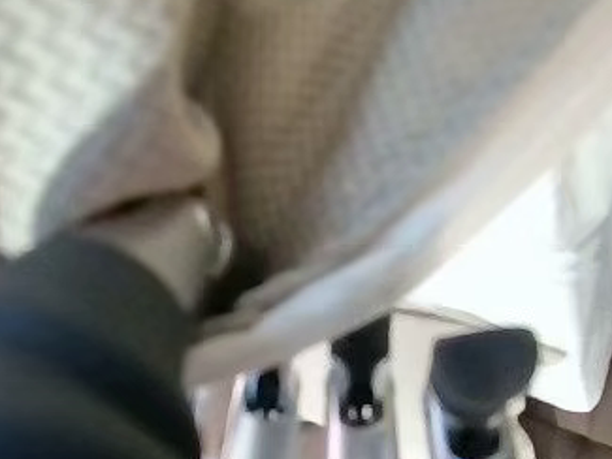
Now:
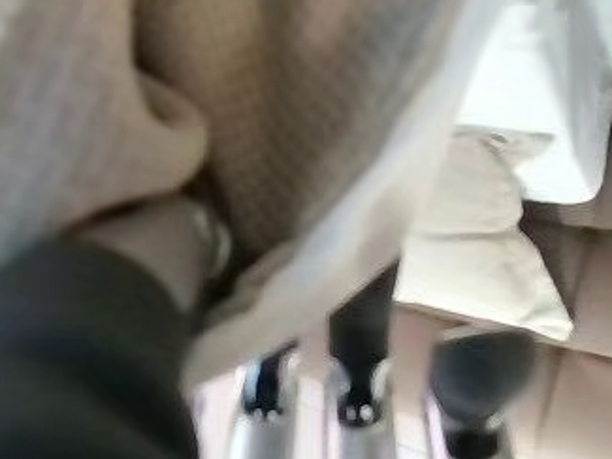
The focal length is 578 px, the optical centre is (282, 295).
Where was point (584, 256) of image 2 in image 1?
out of view
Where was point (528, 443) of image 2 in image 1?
out of view
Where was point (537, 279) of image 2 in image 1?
out of view
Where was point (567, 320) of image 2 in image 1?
out of view
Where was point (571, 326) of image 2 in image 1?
out of view
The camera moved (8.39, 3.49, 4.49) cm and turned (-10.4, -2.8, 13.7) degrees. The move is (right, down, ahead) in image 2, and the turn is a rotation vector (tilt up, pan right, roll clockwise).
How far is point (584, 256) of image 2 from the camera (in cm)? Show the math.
Match in image 1: out of view, so can't triangulate
Estimated depth: about 92.6 cm
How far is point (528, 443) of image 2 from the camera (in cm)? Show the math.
Match in image 1: out of view, so can't triangulate
Estimated depth: about 96.9 cm
